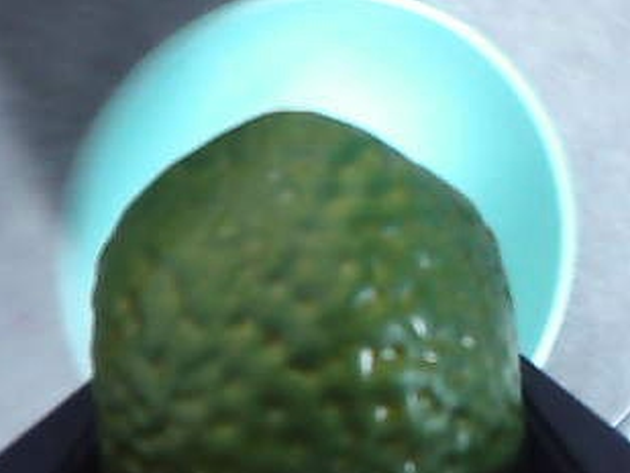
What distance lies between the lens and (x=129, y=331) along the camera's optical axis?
3.47 inches

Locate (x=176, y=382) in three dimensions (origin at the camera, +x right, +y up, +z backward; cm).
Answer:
(-1.2, -1.3, -8.4)

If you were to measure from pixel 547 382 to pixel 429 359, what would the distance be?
0.036 meters

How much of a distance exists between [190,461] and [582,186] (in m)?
0.236

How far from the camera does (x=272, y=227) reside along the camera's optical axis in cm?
8.6

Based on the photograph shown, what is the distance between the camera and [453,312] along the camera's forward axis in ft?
0.286

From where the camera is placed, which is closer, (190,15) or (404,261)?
(404,261)

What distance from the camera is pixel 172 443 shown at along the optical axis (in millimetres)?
84

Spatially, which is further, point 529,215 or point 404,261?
point 529,215

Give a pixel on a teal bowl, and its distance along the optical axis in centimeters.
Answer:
(327, 72), 24.7 centimeters

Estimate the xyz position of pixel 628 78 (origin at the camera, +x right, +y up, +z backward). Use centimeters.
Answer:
(10.2, 5.1, -29.6)

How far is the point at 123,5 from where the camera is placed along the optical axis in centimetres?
25.7

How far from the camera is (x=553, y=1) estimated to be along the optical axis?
288 millimetres

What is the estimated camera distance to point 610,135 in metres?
0.296

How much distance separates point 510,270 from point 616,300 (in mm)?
71

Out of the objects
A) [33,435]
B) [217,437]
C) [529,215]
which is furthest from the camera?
[529,215]

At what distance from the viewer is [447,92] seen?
0.791ft

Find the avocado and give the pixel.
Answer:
(310, 384)

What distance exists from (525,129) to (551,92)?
2.45 inches
